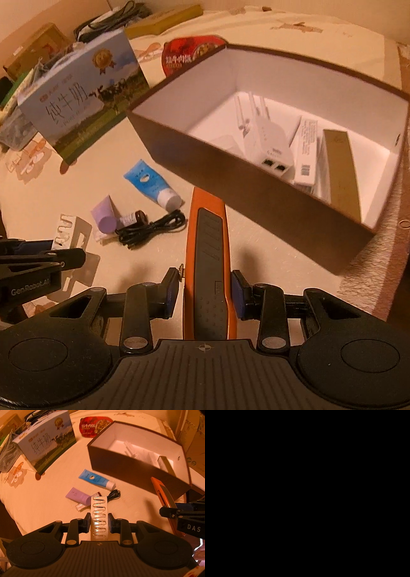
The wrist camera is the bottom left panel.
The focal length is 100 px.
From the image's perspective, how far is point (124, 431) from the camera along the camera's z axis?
388mm

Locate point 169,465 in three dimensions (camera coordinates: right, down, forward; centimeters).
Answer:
(26.5, -9.7, 27.9)

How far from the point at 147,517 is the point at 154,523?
3.2 centimetres

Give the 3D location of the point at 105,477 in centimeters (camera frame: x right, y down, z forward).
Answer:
(2.2, -5.3, 34.7)

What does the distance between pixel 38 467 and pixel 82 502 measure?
0.902 ft

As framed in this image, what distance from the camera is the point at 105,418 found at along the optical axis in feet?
1.270

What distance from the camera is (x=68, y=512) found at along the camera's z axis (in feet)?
0.971

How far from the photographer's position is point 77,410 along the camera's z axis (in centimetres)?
84.0

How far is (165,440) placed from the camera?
305 mm

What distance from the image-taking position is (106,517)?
5.55 inches

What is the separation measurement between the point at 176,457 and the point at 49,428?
585 millimetres

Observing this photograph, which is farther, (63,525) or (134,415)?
(134,415)

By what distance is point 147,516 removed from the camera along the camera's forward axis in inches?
10.56

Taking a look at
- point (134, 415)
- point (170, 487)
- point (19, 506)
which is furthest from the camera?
point (134, 415)

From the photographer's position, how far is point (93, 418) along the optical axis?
400mm

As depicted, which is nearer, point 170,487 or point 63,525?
point 63,525

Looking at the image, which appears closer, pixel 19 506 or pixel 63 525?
pixel 63 525

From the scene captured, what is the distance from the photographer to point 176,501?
0.274 metres

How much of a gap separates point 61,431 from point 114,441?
26.8cm

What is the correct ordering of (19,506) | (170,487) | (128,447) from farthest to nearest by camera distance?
1. (128,447)
2. (19,506)
3. (170,487)

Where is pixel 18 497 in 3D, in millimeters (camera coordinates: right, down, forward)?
(-392, 27, 340)

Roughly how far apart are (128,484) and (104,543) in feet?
0.950

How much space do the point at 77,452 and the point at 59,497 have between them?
24.1 centimetres
